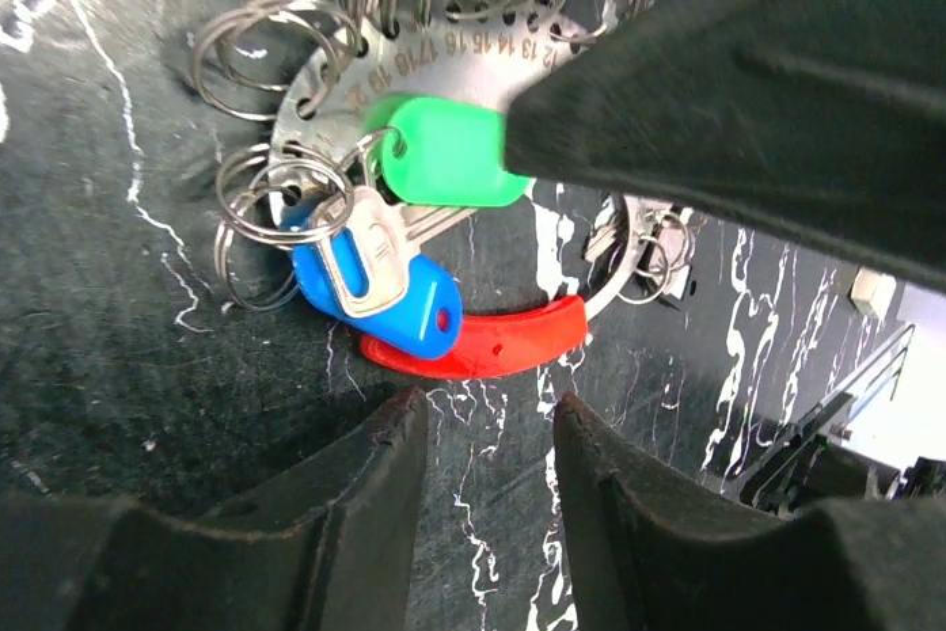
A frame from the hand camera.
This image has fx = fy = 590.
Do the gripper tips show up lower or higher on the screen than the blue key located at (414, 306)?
lower
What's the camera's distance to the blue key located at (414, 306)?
12.3 cm
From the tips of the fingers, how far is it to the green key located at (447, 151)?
6.2 cm
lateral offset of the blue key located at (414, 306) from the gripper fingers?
left 1.5 cm
